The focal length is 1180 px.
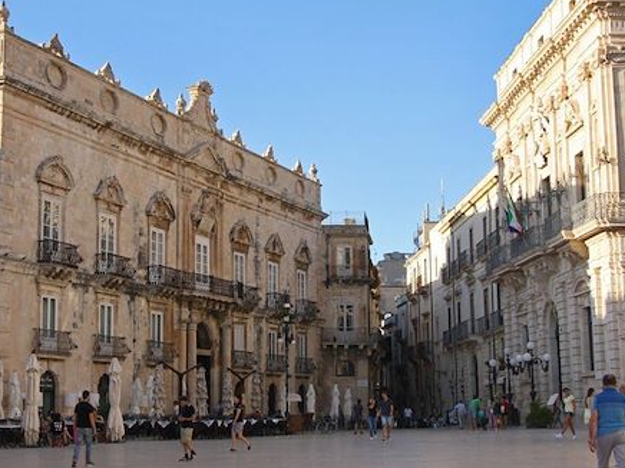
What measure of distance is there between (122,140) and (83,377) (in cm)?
826

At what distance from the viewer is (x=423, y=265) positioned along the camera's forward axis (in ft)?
248

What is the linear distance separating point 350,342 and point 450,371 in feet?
17.7

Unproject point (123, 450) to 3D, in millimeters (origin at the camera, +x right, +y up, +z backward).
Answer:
(-4449, -5108, -27779)

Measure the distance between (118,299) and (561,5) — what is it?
55.5ft

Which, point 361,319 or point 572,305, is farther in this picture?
point 361,319

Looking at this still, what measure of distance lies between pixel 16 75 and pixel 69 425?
1027cm

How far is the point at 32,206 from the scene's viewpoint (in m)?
34.3

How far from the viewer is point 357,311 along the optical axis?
60.2 meters

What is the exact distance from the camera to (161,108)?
42.6 m

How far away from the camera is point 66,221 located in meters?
36.0

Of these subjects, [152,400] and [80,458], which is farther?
[152,400]

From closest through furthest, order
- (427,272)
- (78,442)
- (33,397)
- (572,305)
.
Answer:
1. (78,442)
2. (33,397)
3. (572,305)
4. (427,272)

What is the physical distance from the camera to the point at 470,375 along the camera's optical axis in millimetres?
54911

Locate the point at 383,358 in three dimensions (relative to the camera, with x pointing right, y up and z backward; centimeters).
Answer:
(446, -786, -7460)

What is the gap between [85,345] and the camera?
36.4 meters

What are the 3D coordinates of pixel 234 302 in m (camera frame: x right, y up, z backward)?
(-3.05, -2.69, -46.05)

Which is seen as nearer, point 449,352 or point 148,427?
point 148,427

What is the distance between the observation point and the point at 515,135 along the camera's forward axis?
1678 inches

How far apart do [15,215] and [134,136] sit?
746cm

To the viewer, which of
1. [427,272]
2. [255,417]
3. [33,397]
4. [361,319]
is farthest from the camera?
[427,272]

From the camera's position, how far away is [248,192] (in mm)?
49588

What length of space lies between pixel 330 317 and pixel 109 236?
2320 cm
